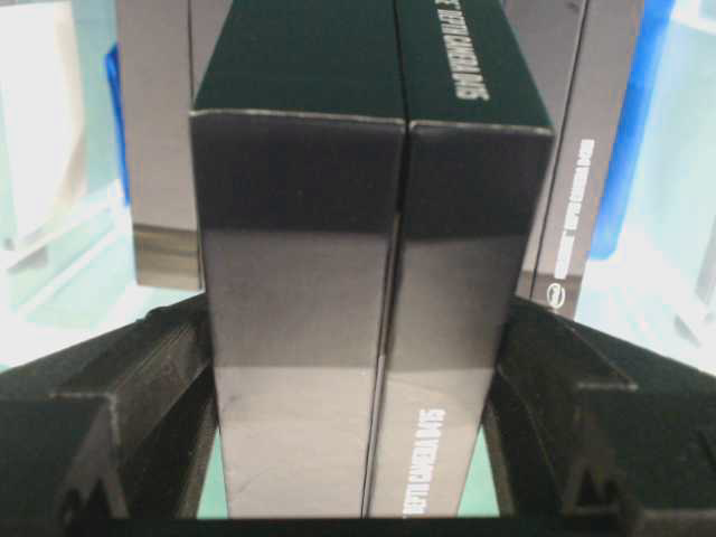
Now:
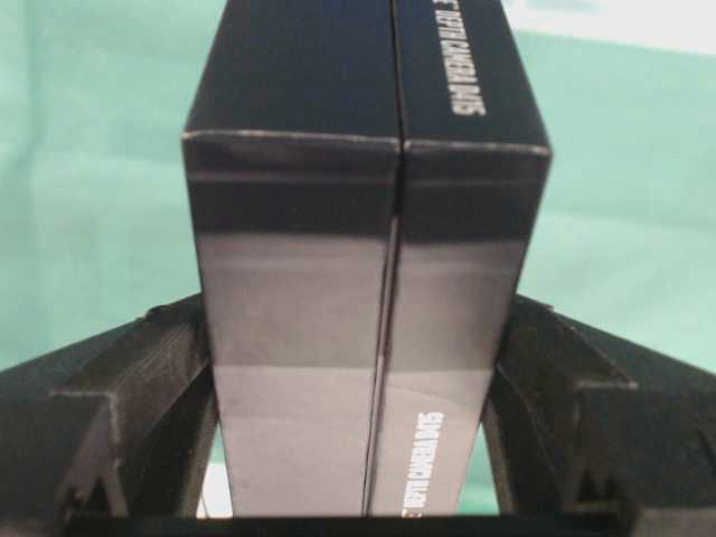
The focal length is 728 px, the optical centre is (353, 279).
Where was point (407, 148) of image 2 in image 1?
moved
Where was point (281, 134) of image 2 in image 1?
moved
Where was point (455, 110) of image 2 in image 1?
moved
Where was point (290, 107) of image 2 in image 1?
moved
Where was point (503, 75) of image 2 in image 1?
moved
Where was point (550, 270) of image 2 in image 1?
hidden
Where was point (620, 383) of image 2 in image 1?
on the gripper
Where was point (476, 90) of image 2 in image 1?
moved
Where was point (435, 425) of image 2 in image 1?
moved
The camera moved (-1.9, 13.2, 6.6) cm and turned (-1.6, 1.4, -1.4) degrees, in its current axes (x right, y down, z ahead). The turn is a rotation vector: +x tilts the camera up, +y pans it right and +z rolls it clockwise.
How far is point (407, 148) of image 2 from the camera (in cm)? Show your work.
Match in image 1: it moved, so can't triangulate
Depth by eye ≈ 9.7 cm
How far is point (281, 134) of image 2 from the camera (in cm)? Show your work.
Match in image 1: it moved, so can't triangulate
Depth by eye ≈ 9.5 cm
